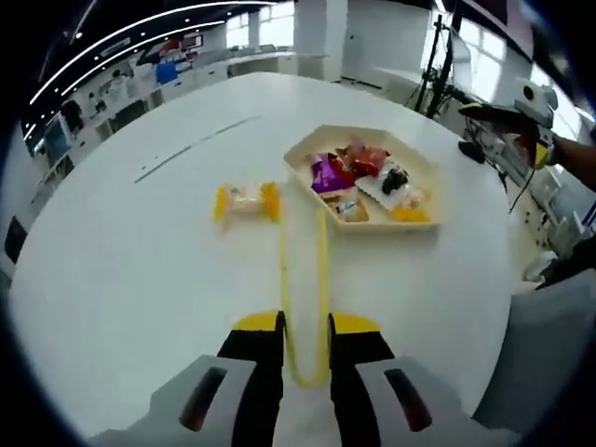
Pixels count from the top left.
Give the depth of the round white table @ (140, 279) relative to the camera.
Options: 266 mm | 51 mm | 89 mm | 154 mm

154 mm

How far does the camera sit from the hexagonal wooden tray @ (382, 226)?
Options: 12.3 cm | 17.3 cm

17.3 cm

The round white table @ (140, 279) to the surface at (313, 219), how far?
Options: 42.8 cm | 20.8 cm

20.8 cm

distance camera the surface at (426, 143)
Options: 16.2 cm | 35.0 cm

35.0 cm

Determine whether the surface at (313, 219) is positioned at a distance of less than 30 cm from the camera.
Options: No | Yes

Yes

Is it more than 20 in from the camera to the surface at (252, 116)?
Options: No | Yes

No

